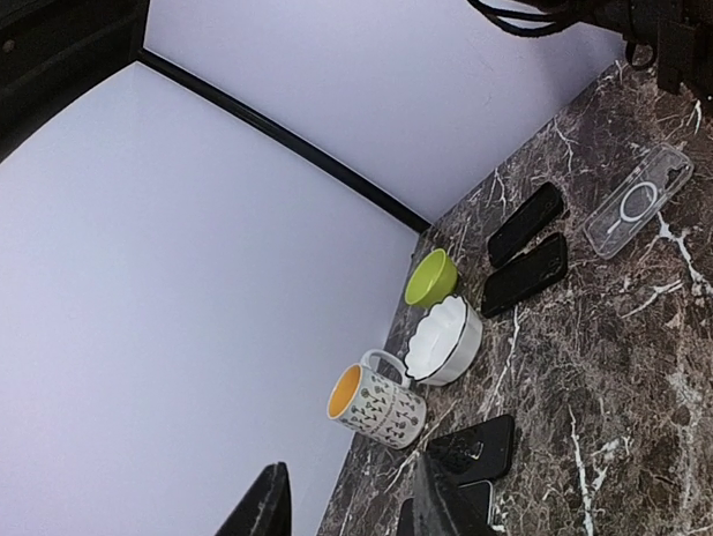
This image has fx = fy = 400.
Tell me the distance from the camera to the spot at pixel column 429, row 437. 19.4 inches.
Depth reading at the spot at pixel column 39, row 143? I'd estimate 26.0 inches.
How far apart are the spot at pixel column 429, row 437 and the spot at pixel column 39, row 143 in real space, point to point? Around 38.1 inches.
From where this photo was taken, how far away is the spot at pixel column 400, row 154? I'd say 37.3 inches.
